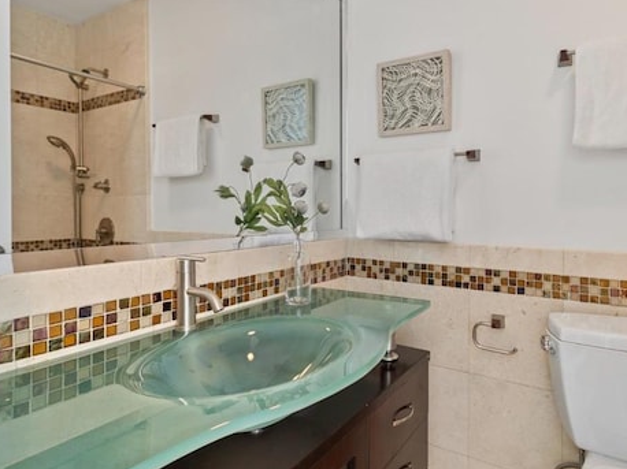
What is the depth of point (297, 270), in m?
1.47
